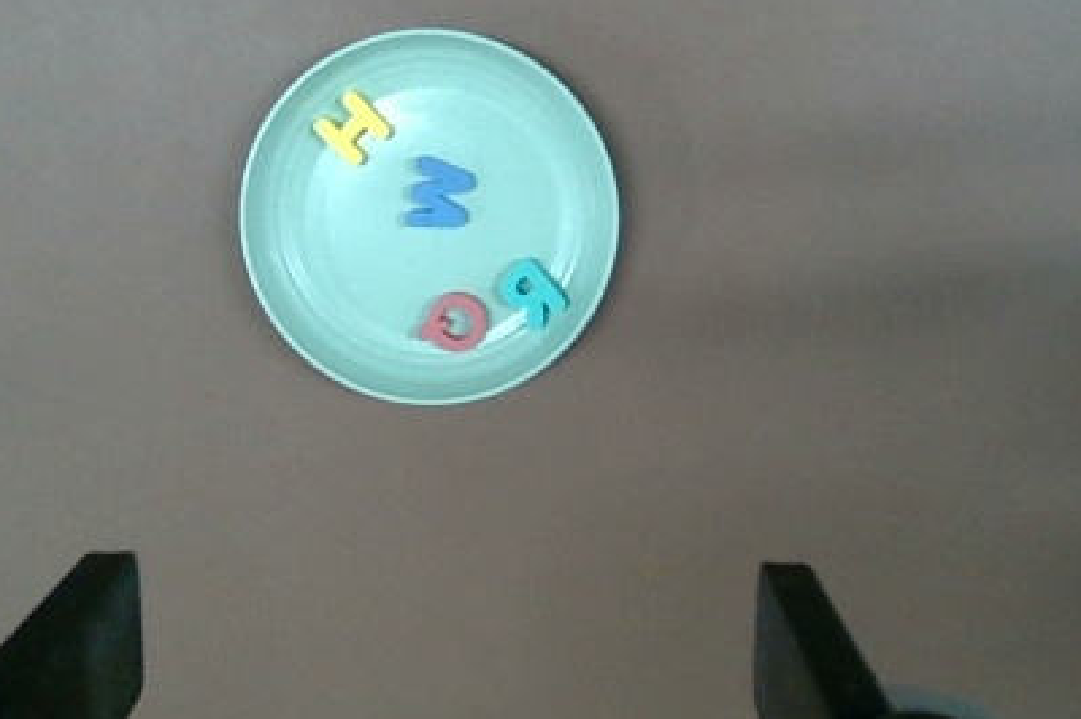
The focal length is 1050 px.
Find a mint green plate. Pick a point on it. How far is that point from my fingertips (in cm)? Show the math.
Where the fingertips would meet: at (450, 615), depth ~ 16.4 cm
Mint green plate: at (314, 285), depth ~ 56.5 cm
Forward = object depth - fingertip depth = 56.5 - 16.4 = 40.1 cm
Right of the fingertips ~ -9.8 cm
Down from the fingertips ~ -2.7 cm
Distance = sqrt(forward**2 + right**2 + down**2) = sqrt(40.1**2 + (-9.8)**2 + (-2.7)**2) = 41.4 cm
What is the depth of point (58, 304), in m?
0.58
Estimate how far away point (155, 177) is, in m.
0.57
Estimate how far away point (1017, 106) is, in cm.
56.6
